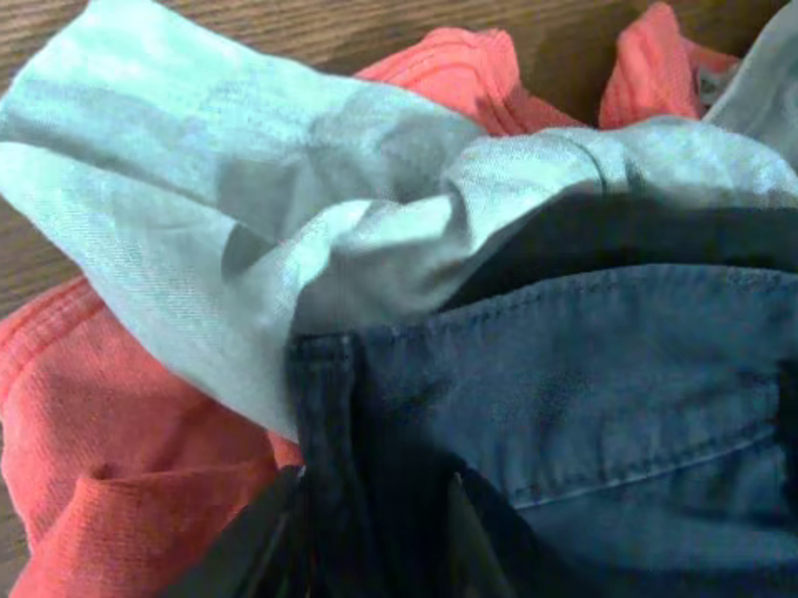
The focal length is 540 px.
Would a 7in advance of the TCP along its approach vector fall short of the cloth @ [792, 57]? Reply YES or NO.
NO
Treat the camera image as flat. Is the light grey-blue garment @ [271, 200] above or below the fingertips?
above
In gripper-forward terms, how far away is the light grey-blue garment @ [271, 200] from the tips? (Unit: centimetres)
~4.9cm
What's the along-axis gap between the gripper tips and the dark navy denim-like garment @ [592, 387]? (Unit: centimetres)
~2.0cm
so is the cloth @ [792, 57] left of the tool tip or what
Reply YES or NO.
NO
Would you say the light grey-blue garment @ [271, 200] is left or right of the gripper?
left
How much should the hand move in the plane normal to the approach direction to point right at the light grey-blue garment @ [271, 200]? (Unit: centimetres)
left: 2.4cm and up: 4.0cm
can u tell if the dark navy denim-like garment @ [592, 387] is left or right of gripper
right
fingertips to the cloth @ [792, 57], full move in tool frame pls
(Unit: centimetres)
right: 13.9cm, up: 7.0cm and forward: 12.6cm
